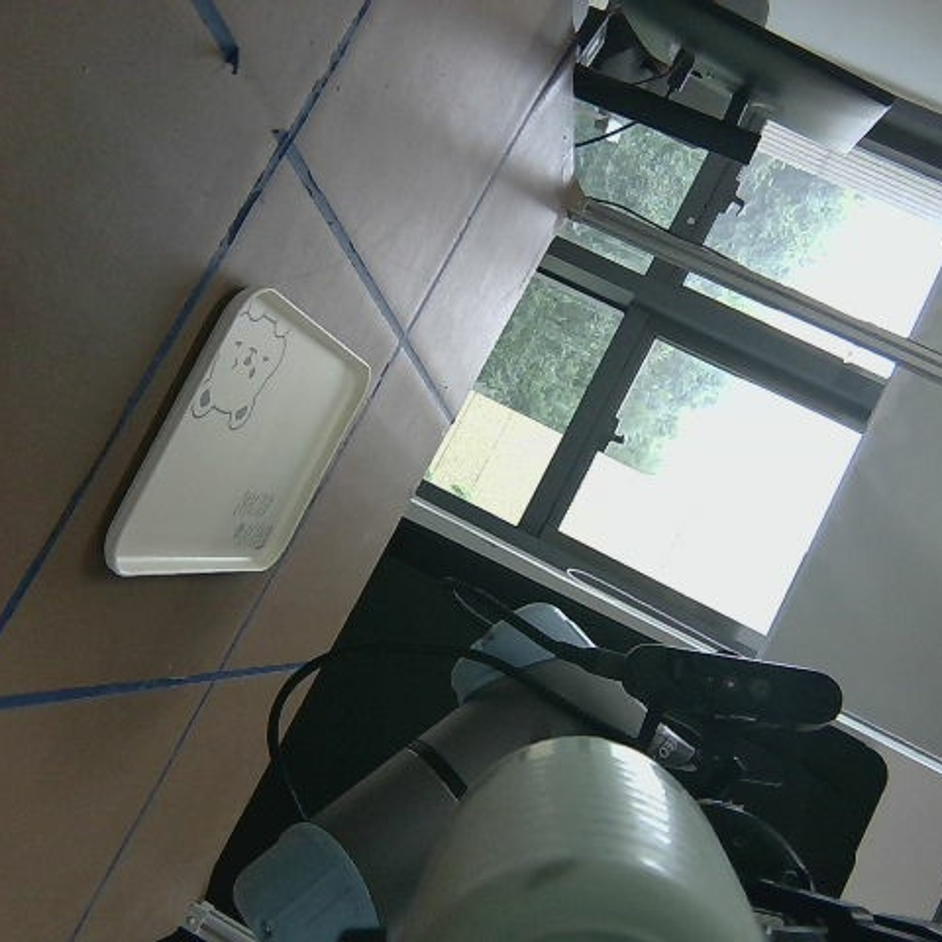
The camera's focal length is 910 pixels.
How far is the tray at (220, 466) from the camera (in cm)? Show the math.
True size ≈ 23.5 cm
Opposite edges: (178, 572), (311, 322)
Size in the image = √((311 - 178)² + (572 - 322)²) = 283 px
Distance = focal length · true size / size in the image = 910 · 23.5 / 283 = 75.6 cm
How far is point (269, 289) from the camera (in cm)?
67.1
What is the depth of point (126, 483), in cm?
63.1
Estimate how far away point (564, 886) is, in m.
0.136
